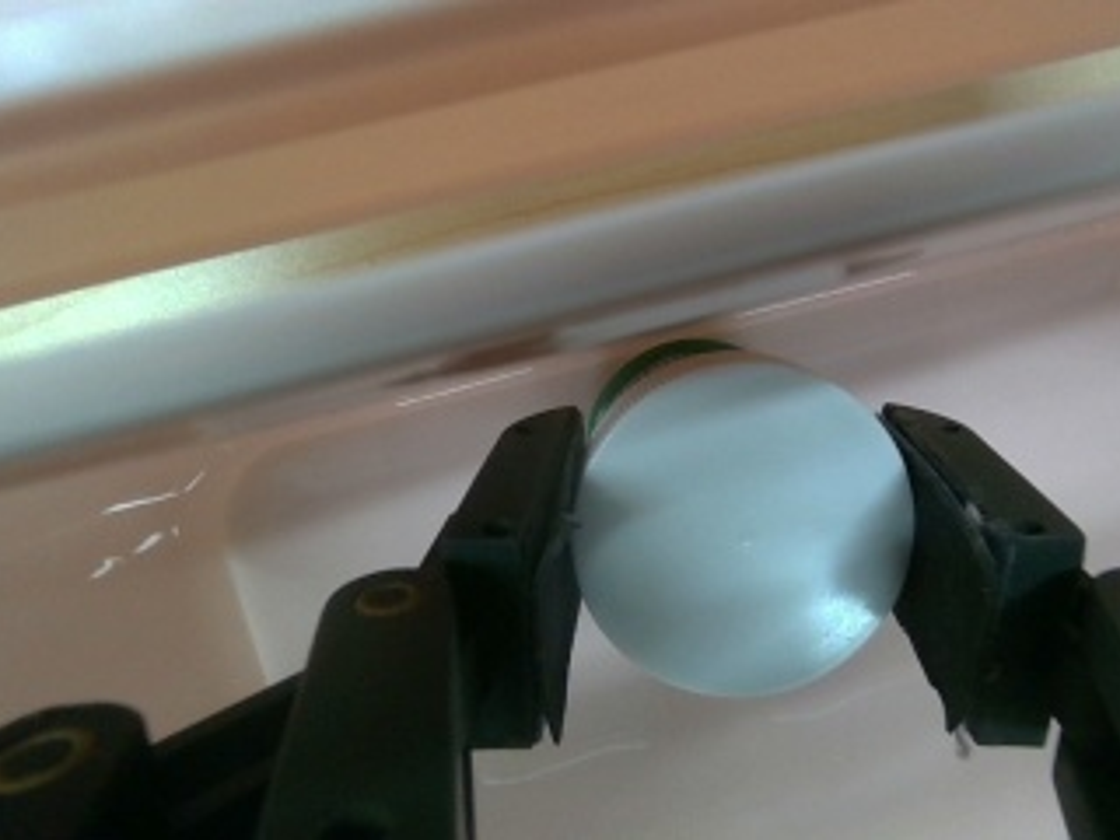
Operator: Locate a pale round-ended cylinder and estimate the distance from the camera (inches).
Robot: x=740, y=526, 3.5 in
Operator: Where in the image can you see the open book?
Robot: There isn't an open book in this view.
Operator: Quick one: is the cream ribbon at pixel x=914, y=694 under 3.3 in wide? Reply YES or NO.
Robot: There isn't a cream ribbon in this view.
